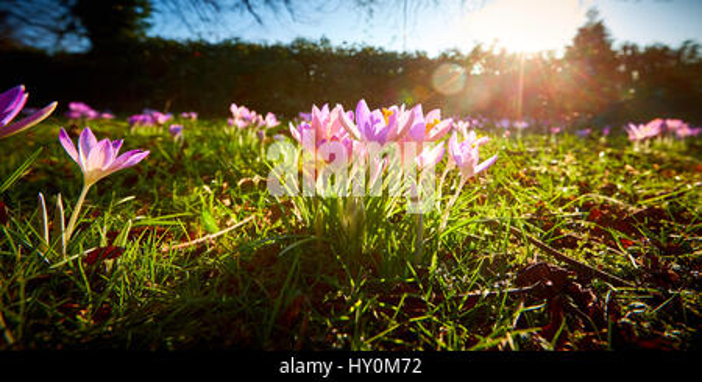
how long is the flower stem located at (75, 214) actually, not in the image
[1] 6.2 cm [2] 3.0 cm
[1] 6.2 cm
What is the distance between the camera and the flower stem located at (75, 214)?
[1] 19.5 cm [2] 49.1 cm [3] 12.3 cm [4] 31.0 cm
[4] 31.0 cm
